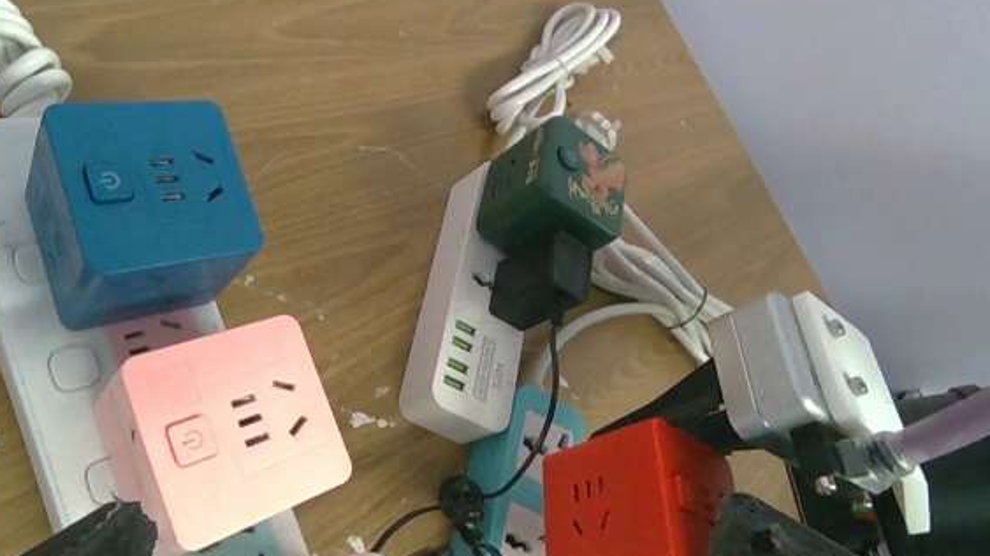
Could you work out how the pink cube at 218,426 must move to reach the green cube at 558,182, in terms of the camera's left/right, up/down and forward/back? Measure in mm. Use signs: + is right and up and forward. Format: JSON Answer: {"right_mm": 127, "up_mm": 95, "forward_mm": 133}
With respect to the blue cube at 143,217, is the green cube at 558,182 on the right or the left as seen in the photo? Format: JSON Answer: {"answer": "right"}
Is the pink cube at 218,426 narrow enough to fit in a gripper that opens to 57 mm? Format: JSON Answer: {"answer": false}
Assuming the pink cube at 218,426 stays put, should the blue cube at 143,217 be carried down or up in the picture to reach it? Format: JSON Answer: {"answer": "down"}
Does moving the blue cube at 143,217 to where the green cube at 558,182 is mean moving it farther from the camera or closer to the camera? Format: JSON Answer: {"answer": "farther"}
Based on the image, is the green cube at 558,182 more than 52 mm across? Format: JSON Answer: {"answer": true}
